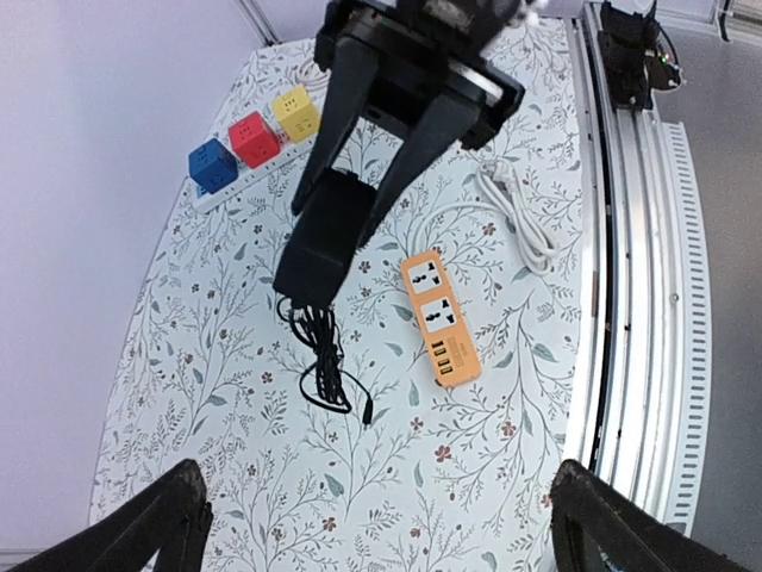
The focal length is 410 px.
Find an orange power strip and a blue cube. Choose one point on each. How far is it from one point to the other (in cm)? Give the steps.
Orange power strip: pixel (450, 348), depth ≈ 43.2 cm
Blue cube: pixel (212, 167), depth ≈ 59.3 cm
Gap across the image ≈ 42.5 cm
Depth gap = 59.3 - 43.2 = 16.1 cm
Straight-line distance = √(gap across the image² + depth gap²) = √(42.5² + 16.1²) = 45.4 cm
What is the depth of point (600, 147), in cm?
49.7
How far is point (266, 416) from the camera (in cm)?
49.9
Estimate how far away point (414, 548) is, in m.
0.387
